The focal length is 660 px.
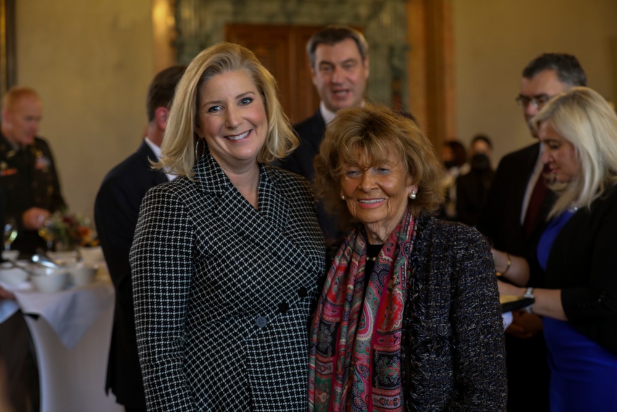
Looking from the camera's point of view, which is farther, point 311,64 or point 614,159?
point 311,64

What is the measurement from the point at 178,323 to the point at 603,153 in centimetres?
172

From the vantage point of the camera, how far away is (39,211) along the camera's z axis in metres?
5.06

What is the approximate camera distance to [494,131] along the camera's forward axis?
10062 millimetres

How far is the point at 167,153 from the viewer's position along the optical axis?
2.00m

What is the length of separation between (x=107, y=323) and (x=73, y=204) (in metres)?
5.09

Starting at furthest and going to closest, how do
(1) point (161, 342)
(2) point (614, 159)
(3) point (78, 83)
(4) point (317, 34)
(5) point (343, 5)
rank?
(5) point (343, 5) → (3) point (78, 83) → (4) point (317, 34) → (2) point (614, 159) → (1) point (161, 342)

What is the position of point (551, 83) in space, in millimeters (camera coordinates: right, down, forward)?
(1193, -602, 3236)

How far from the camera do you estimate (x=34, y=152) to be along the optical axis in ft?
18.7

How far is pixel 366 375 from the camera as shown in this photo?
6.07 ft

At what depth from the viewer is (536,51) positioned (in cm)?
1001

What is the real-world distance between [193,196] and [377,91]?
8.26m

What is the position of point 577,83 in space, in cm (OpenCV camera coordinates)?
(134, -61, 329)

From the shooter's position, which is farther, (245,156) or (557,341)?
(557,341)

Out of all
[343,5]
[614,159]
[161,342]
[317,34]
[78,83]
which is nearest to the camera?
[161,342]

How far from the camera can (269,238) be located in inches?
78.3

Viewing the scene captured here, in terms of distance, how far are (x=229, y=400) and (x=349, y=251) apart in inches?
22.4

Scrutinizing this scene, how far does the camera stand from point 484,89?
32.9ft

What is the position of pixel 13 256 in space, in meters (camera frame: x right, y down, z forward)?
(-1.92, 0.33, 4.31)

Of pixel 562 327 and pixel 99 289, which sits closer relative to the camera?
pixel 562 327

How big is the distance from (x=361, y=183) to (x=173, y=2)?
26.1 feet

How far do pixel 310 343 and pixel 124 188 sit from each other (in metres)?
1.06

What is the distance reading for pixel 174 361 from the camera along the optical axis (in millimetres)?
1824
